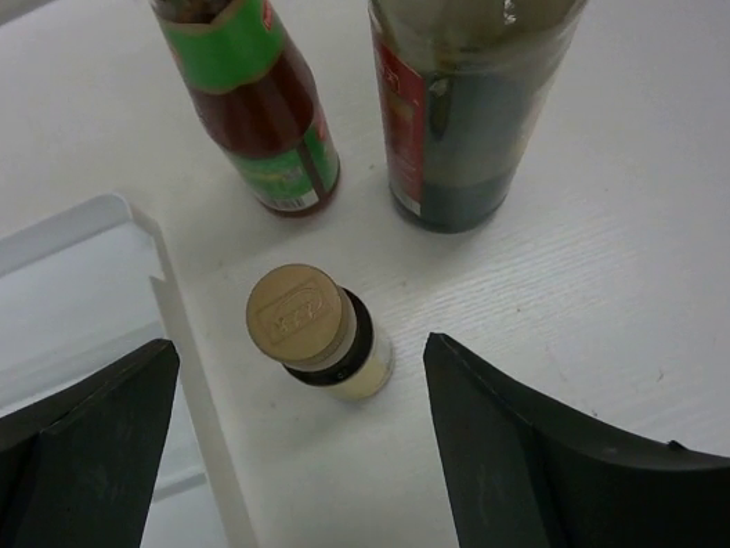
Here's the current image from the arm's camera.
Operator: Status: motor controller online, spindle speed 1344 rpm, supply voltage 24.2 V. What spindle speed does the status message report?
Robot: The reported spindle speed is 1344 rpm.
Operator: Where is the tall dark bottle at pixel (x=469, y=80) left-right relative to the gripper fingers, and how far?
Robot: 51 mm to the right.
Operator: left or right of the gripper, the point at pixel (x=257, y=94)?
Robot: Left.
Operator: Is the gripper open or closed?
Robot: It is open.
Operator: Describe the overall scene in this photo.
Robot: A small container with a tan cap stands on a pale surface between two dark gripper fingers. Behind it are two larger bottles, one with green labels and one with a red label. A white tray lies at the left.
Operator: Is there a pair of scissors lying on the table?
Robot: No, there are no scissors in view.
